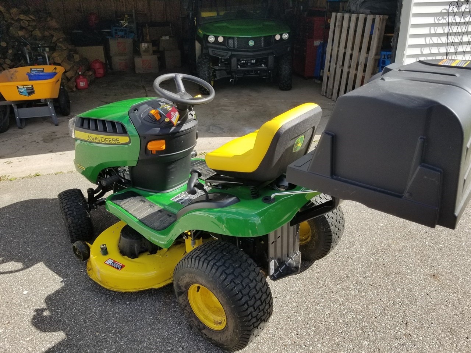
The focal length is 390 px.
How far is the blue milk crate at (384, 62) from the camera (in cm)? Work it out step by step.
Edge pixels: (382, 51), (380, 71)
True size: about 32.3 cm
Apparent size = sqrt((382 - 380)^2 + (71 - 51)^2) = 20 px
Distance from the camera = focal length * true size / apparent size = 390 * 32.3 / 20 = 629.8 cm
